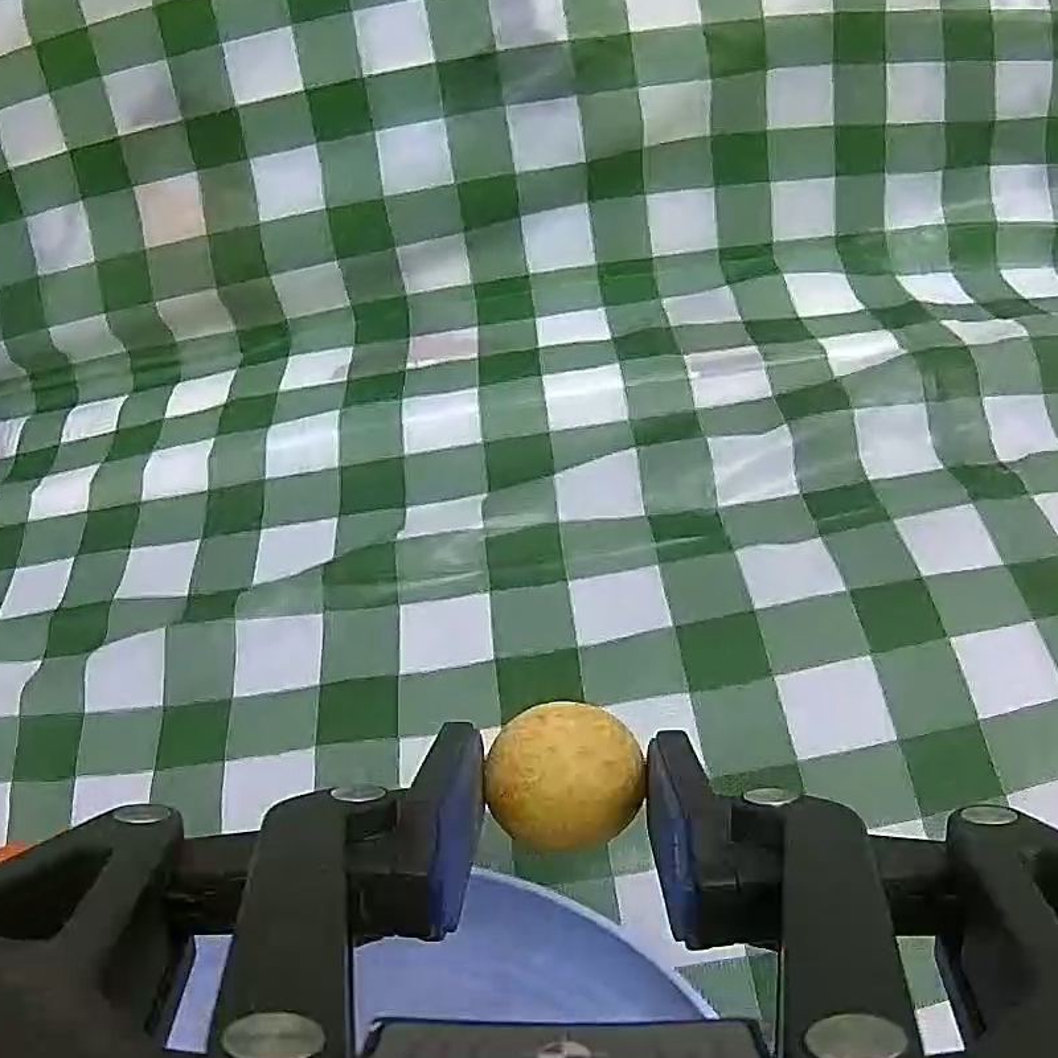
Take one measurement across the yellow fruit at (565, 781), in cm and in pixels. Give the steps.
Physical span: about 2.2 cm
Endpoints: (565, 701), (565, 852)
Span in the image = 852 - 701 = 151 px
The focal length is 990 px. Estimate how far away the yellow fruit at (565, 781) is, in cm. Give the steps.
Depth = focal length * physical span / span in the image = 990 * 2.2 / 151 = 14.4 cm
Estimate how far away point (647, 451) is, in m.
0.394
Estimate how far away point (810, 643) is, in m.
0.319
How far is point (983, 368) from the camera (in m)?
0.395
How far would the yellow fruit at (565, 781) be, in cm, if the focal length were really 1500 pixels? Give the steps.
Depth = focal length * physical span / span in the image = 1500 * 2.2 / 151 = 21.9 cm
